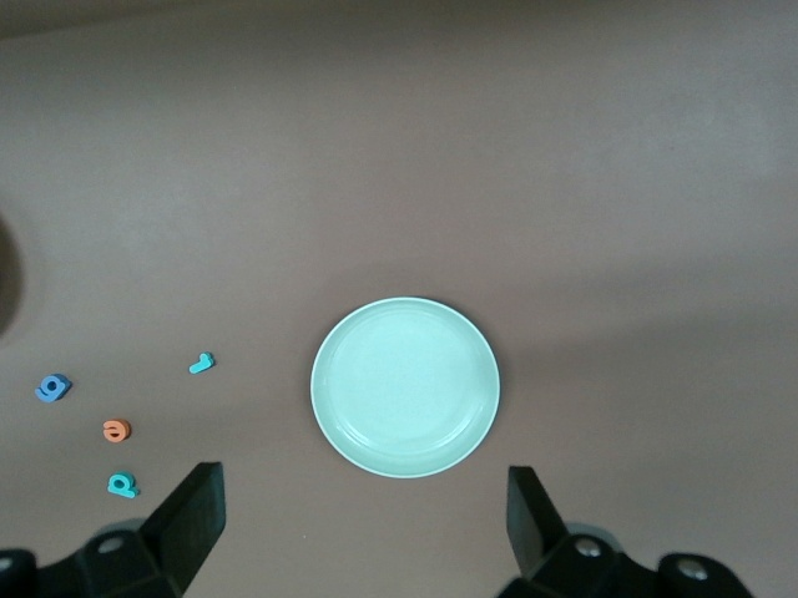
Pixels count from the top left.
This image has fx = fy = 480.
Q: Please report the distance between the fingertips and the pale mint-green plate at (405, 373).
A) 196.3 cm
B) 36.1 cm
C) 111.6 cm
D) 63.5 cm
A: B
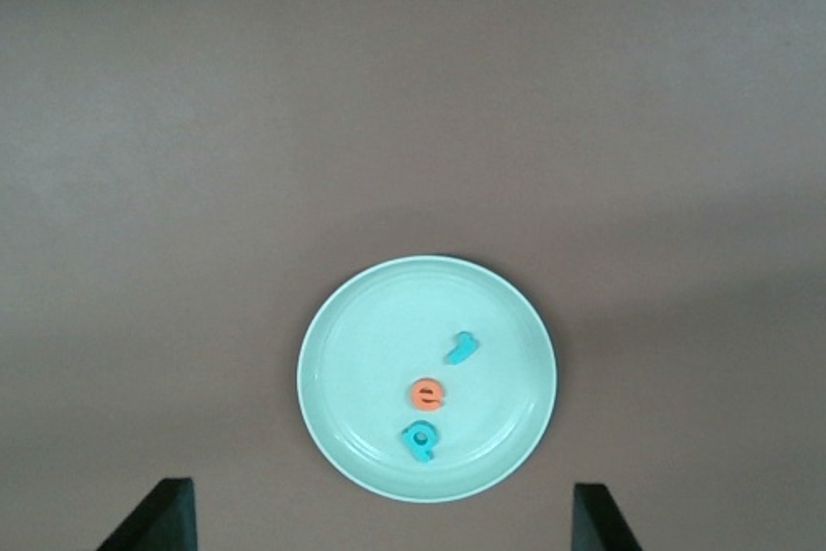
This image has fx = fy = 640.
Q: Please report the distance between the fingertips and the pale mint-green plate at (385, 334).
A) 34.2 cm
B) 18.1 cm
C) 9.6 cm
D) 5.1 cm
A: A
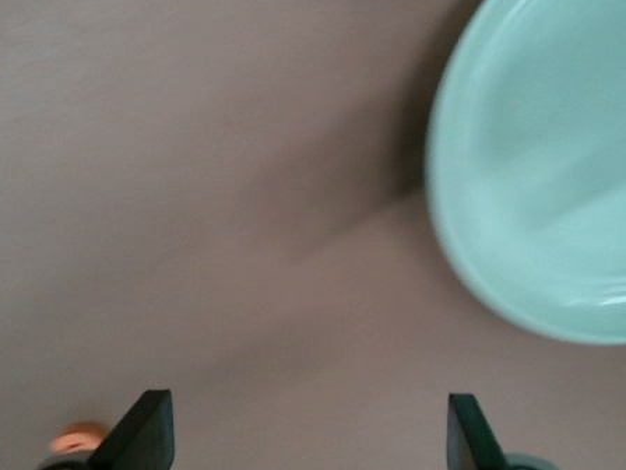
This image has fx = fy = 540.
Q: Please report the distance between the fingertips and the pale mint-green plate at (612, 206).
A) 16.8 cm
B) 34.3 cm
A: A
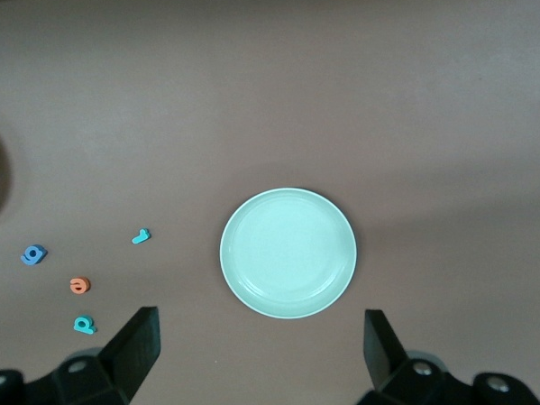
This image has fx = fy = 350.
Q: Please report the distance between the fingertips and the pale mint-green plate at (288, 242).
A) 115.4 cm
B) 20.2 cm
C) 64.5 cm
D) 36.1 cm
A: D
